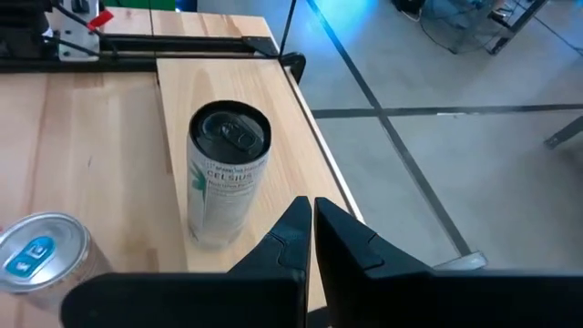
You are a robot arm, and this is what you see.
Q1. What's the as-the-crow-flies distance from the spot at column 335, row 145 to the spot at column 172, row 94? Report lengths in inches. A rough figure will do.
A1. 53 in

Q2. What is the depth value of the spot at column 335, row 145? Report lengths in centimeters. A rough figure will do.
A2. 169 cm

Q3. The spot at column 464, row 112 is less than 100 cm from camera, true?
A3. no

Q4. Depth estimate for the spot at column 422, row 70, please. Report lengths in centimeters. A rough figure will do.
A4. 245 cm

